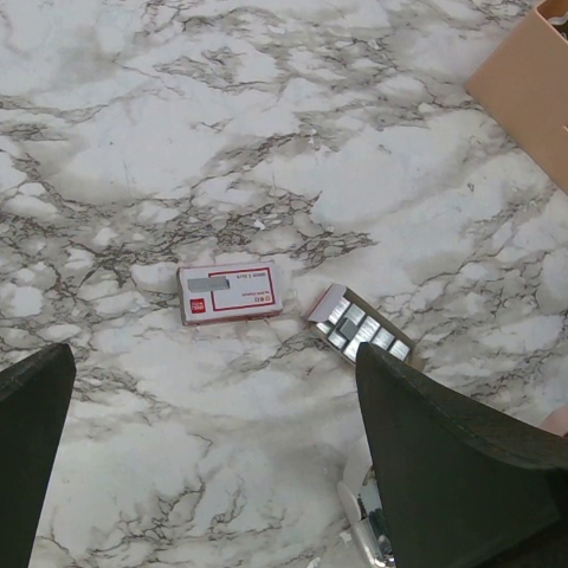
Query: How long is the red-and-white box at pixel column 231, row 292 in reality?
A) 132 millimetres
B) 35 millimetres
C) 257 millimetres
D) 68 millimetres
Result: D) 68 millimetres
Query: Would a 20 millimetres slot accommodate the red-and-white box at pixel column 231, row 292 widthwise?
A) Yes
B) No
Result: B) No
